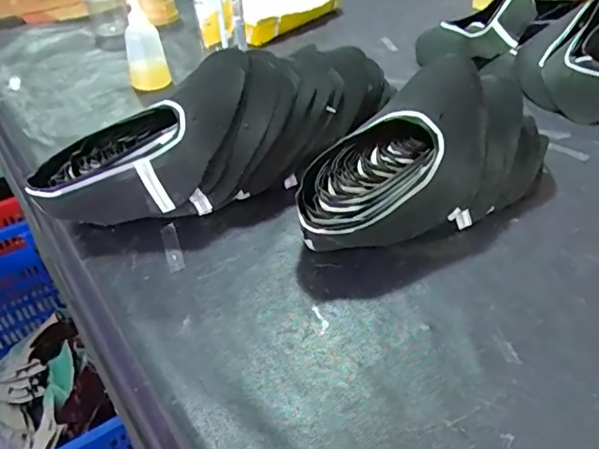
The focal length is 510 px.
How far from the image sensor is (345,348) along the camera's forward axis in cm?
44.0

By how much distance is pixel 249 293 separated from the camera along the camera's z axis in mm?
498

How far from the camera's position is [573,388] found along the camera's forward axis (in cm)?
40.0

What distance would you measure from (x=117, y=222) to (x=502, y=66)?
67.3 cm

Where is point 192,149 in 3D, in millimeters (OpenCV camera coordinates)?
(-114, -80, 543)

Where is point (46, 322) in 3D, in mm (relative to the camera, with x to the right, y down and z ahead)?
(-688, 266, 1392)

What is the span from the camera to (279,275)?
51.4cm

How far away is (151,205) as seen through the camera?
54.8 centimetres

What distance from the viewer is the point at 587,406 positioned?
386 millimetres

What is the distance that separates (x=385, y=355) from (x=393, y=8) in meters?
0.937

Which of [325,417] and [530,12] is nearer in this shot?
[325,417]

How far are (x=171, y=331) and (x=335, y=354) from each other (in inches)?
5.86

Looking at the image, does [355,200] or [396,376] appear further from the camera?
[355,200]

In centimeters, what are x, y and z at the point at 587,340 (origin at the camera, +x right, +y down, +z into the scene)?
(25.0, 10.1, 43.6)

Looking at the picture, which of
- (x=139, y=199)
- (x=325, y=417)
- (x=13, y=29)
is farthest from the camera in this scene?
(x=13, y=29)

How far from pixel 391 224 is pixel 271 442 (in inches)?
9.64

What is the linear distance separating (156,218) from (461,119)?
1.120 feet

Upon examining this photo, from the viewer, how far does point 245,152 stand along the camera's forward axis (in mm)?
563

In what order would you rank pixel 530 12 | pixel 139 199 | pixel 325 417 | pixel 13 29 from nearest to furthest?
pixel 325 417
pixel 139 199
pixel 530 12
pixel 13 29

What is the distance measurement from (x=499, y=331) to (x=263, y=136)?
317 mm

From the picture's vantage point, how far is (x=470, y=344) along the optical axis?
439mm

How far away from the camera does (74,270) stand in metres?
0.562

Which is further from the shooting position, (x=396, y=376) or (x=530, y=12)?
(x=530, y=12)
